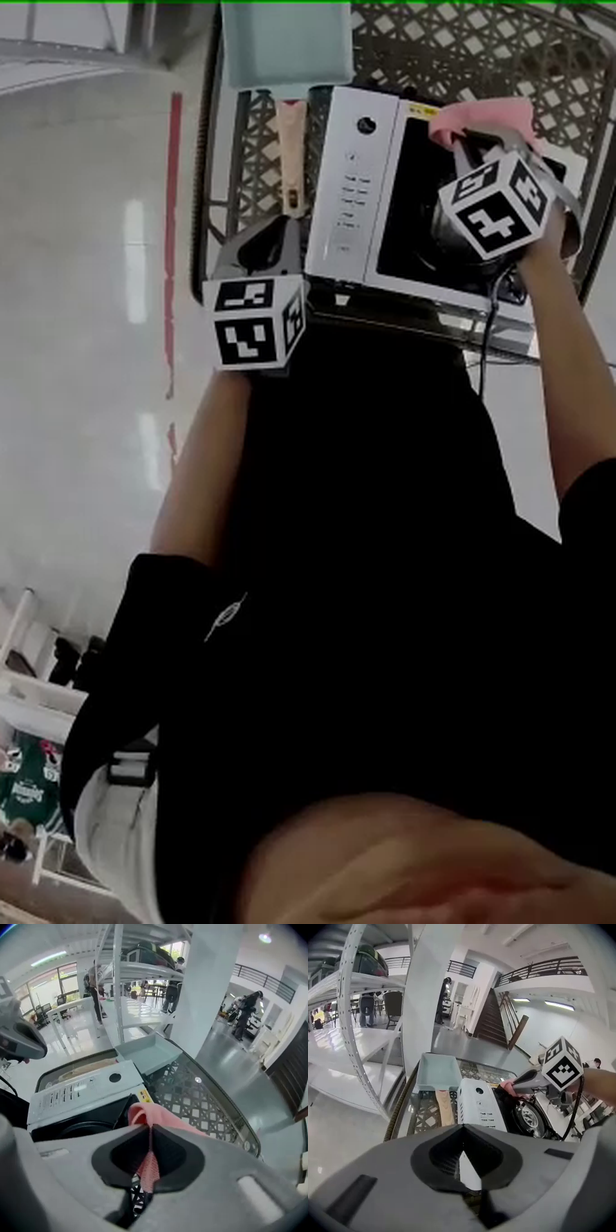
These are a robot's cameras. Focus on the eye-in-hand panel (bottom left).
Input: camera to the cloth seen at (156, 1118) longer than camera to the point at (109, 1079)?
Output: No.
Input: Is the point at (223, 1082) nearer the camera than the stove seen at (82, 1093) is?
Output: No.
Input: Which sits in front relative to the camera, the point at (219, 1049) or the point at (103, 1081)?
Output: The point at (103, 1081).
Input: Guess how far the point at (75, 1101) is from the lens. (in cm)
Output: About 11.9 cm.
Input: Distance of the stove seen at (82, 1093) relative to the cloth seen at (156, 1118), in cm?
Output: About 13.0 cm.
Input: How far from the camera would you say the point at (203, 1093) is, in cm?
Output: About 27.5 cm.
